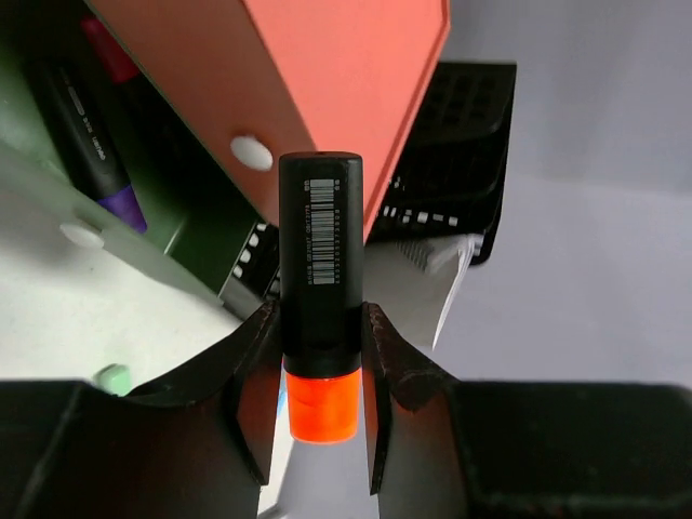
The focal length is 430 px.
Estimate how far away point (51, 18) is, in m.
0.206
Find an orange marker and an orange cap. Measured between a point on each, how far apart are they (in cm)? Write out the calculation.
Orange marker: pixel (320, 184), depth ~ 12.4 cm
Orange cap: pixel (322, 404), depth ~ 13.8 cm
Offset across the image ~ 6.9 cm
Depth offset = 13.8 - 12.4 = 1.4 cm
Distance = sqrt(offset across the image**2 + depth offset**2) = sqrt(6.9**2 + 1.4**2) = 7.0 cm
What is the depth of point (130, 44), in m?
0.166
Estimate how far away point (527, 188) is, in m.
0.793
